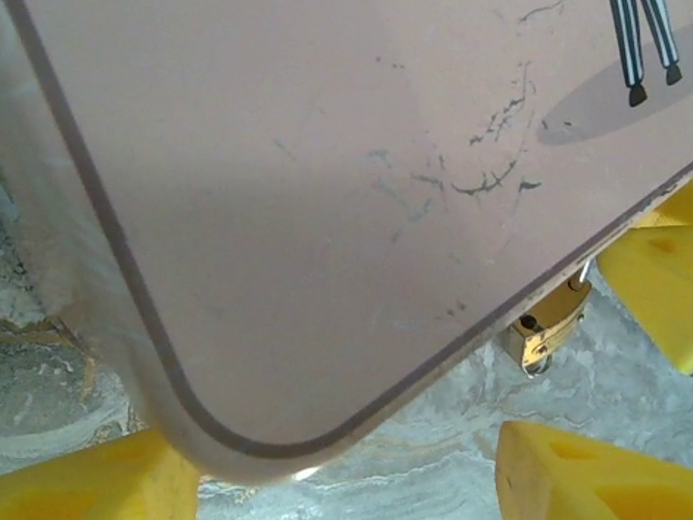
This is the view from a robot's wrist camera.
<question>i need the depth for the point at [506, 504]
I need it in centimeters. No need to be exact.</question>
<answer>9 cm.</answer>
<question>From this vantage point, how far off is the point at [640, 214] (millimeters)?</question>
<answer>104 mm.</answer>
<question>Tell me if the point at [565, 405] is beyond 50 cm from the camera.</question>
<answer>No.</answer>
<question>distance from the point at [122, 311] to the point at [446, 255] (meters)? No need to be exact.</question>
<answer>0.04 m.</answer>
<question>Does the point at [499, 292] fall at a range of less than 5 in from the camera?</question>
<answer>Yes.</answer>
